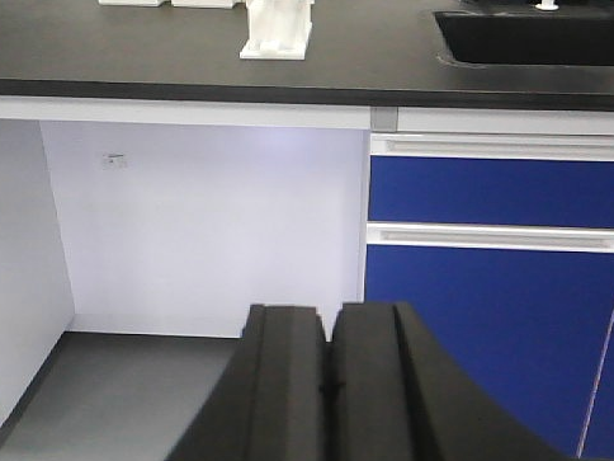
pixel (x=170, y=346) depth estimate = 151.7 centimeters
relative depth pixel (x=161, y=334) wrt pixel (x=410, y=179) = 62.3 centimeters
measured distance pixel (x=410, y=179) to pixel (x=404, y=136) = 6.8 centimeters
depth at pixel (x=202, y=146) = 127.5 centimeters
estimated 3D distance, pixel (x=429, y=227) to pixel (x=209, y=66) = 40.7 centimeters
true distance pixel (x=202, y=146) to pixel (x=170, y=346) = 51.4 centimeters
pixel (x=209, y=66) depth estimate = 92.3 centimeters
